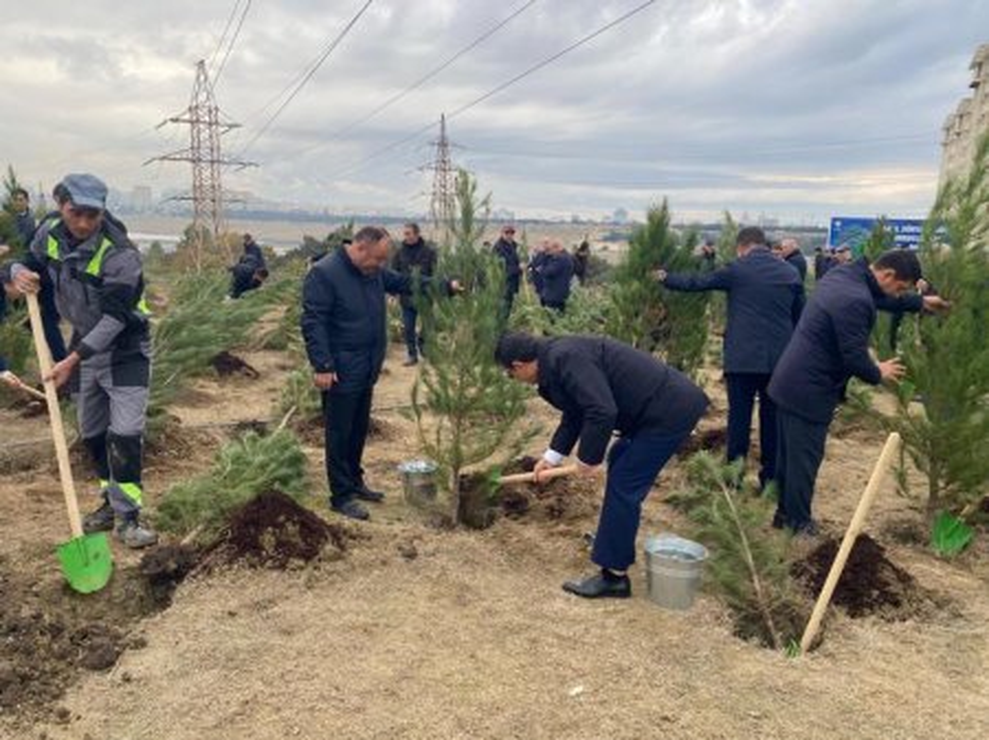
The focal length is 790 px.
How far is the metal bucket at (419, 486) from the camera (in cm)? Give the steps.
Opposite edges: (417, 459), (417, 507)
True size: about 32.8 cm
Apparent size = 507 - 459 = 48 px
Depth = focal length * true size / apparent size = 790 * 32.8 / 48 = 539.8 cm
